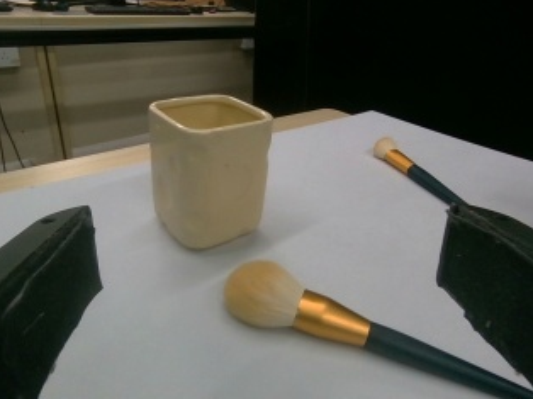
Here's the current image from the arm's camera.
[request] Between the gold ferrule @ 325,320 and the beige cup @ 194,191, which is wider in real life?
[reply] beige cup
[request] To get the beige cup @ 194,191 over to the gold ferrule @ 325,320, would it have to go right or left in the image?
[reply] right
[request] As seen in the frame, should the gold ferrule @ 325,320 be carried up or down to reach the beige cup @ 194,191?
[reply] up
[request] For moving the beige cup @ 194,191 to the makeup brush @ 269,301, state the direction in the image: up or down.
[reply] down
